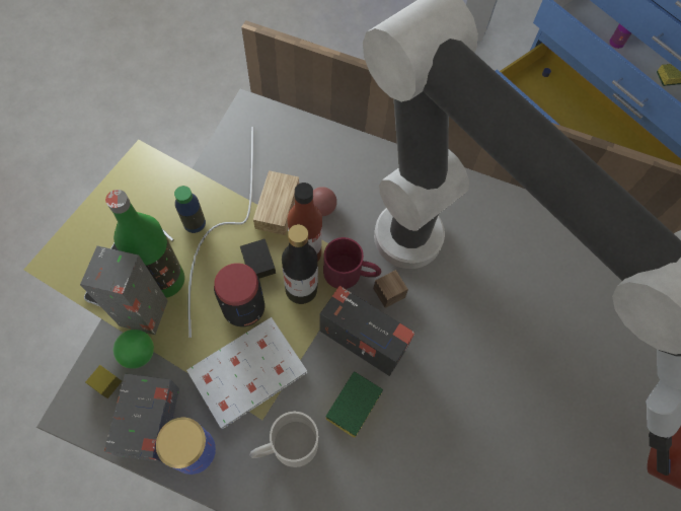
- Range to the spot at (81, 47)? Report lengths in centimetres.
- approximately 227.6 cm
- Which of the mug at (346, 261) and the bottle at (299, 267) is the camera farther from?
- the mug
- Straight-line distance, the block at (276, 203) to the spot at (388, 134)? Report lengths in centimetres.
- approximately 34.7 cm
